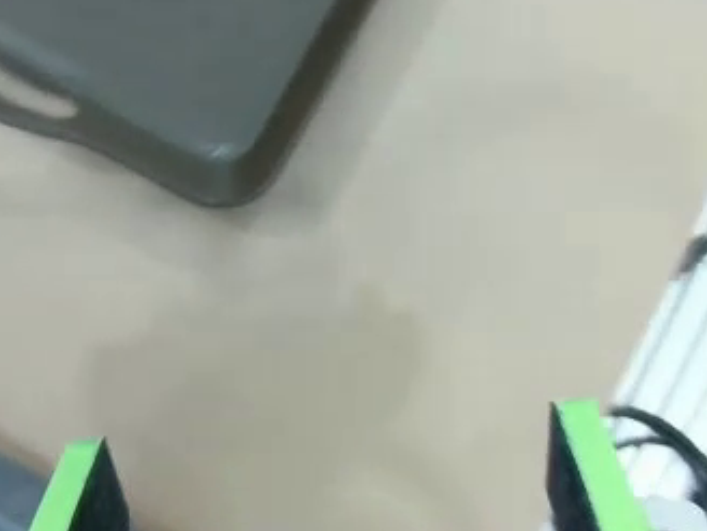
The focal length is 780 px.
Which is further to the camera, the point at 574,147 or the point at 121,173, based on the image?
the point at 574,147

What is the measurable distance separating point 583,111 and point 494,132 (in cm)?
5.3

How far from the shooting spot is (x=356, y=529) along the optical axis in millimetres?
395

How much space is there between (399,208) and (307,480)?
146mm

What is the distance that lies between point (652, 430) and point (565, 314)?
0.211 metres

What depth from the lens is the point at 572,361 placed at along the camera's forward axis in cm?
40.8

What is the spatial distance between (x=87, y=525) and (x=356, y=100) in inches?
11.79

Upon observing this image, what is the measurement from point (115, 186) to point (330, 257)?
113mm

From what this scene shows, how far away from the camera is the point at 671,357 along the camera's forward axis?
56.1 cm

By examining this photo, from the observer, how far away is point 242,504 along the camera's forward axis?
0.387 meters

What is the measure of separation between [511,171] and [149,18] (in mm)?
201

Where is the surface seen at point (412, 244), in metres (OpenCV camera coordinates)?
(0.030, -0.010, 0.394)

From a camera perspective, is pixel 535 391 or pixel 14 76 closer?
pixel 14 76

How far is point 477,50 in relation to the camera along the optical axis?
1.297 ft

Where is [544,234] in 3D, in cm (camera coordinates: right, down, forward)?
(10.0, -1.6, 40.3)

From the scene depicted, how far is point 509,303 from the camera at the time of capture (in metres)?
0.402

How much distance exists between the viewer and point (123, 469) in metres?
0.379

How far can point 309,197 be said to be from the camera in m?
0.387

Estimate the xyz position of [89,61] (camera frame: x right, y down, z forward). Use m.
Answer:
(-0.131, -0.102, 0.366)

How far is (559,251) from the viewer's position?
1.328 ft
